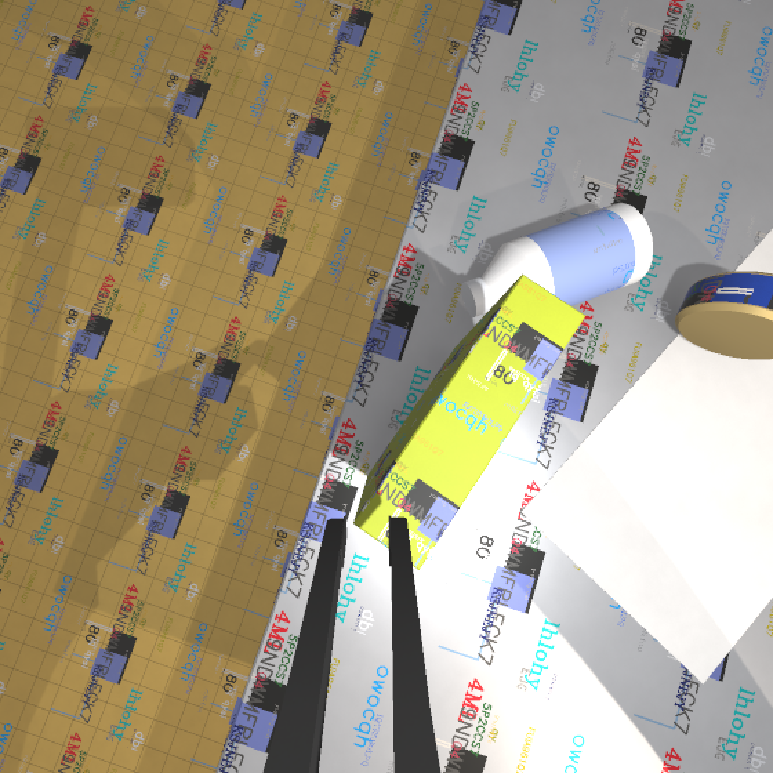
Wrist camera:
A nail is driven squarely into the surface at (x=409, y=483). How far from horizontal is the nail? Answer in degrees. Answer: 90
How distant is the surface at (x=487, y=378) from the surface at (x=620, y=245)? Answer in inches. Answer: 8.2
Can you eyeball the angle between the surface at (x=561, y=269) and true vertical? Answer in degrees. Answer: 74
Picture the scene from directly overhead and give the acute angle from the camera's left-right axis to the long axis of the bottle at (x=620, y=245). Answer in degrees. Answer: 20
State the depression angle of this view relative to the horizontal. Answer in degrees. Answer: 84
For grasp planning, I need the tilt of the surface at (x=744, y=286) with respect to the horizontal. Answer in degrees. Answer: 43
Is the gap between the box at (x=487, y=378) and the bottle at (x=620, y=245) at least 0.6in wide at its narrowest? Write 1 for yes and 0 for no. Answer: 1
